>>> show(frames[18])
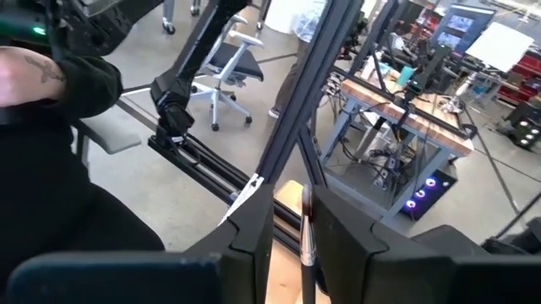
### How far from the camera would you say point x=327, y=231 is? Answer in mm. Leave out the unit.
85

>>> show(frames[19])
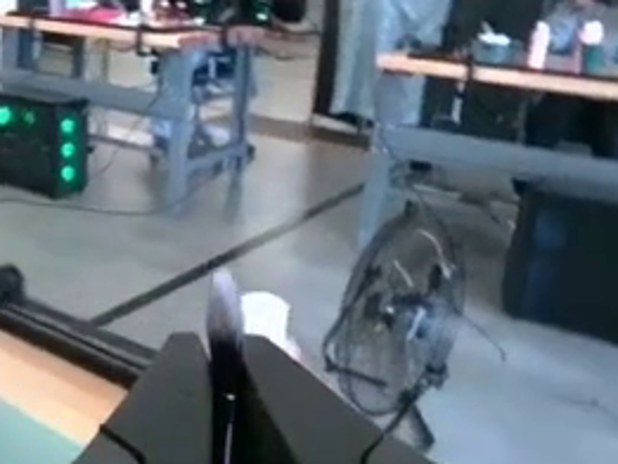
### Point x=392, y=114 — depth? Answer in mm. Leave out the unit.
3343

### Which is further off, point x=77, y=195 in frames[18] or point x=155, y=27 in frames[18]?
point x=155, y=27 in frames[18]

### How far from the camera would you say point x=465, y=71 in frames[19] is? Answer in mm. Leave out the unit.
2909

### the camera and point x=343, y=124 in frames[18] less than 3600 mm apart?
yes

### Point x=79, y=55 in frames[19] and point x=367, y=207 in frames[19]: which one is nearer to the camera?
point x=367, y=207 in frames[19]

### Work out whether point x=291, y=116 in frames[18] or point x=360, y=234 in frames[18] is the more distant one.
point x=291, y=116 in frames[18]

